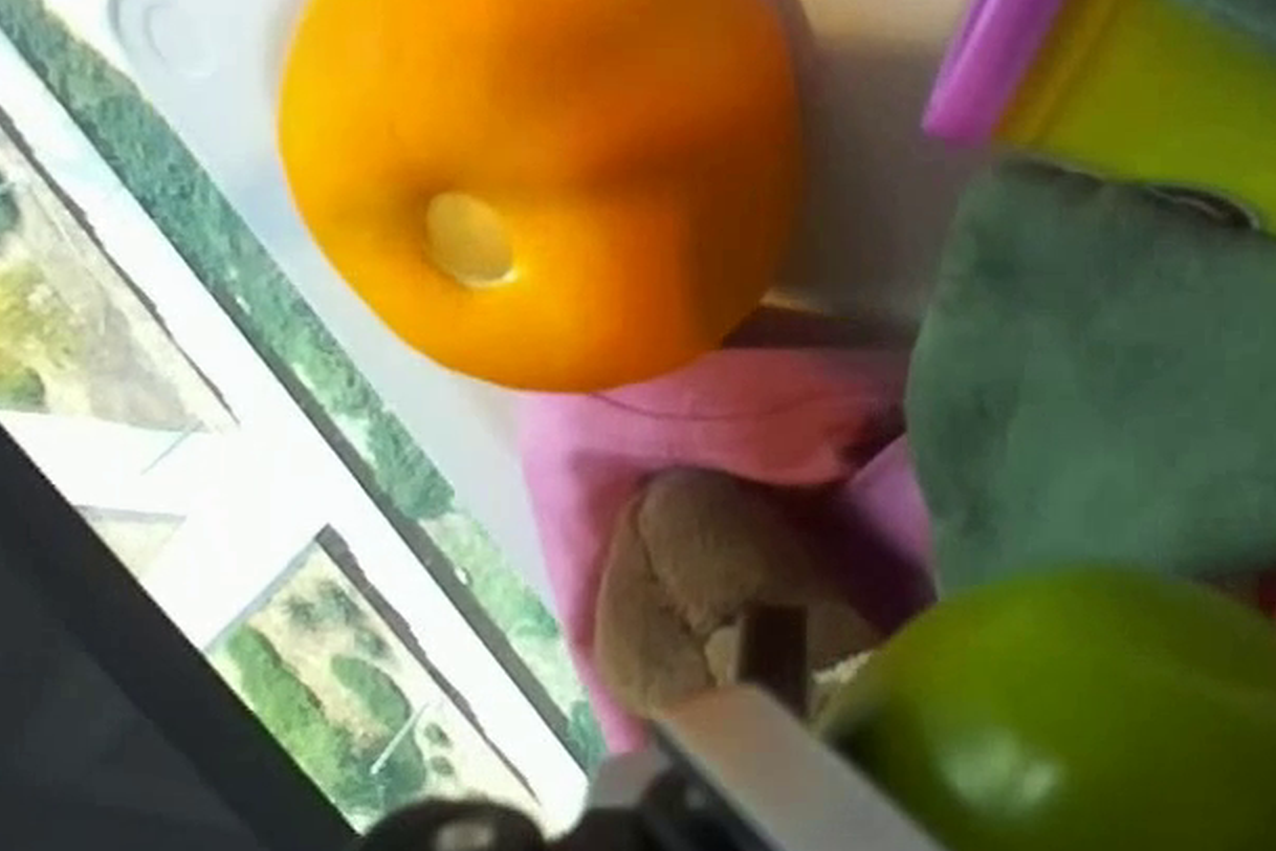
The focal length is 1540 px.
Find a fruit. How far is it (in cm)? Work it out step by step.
Pixel: (539, 72)
Edges: (279, 126), (799, 126)
Size in pixels = 799 − 279 = 520 px
Physical size ≈ 7.5 cm
Distance = focal length × physical size ÷ size in pixels = 1540 × 7.5 ÷ 520 = 22.2 cm
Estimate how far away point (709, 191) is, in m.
0.221
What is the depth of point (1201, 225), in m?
0.192
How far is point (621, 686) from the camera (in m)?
0.260
